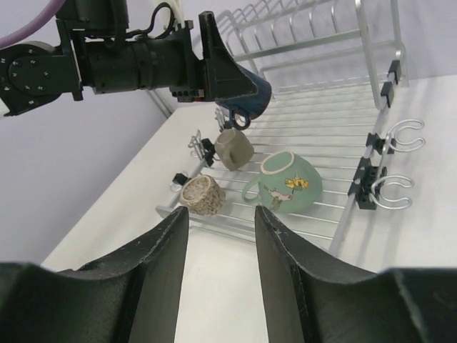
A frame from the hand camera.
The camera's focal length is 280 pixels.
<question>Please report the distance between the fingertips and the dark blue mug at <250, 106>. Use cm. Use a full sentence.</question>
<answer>The Euclidean distance from the gripper fingertips to the dark blue mug at <250, 106> is 28.5 centimetres.</answer>
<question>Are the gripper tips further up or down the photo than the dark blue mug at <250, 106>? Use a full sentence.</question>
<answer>In the photo, the gripper tips appear further down.</answer>
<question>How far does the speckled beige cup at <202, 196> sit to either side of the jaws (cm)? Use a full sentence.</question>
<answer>The off-center distance of the speckled beige cup at <202, 196> from the gripper centerline is 3.7 centimetres to the left.</answer>
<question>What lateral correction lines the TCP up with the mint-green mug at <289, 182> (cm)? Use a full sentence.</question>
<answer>With respect to the gripper tips, the lateral displacement of the mint-green mug at <289, 182> is 8.6 centimetres to the right.</answer>
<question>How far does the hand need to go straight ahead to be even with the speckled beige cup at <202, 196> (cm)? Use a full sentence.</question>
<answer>In the pointing direction, the distance still to close between the jaws and the speckled beige cup at <202, 196> is 18.0 centimetres.</answer>
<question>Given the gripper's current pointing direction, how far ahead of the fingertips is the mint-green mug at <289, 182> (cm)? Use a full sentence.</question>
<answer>The forward distance from the fingertips along the approach axis to the mint-green mug at <289, 182> is 15.1 centimetres.</answer>
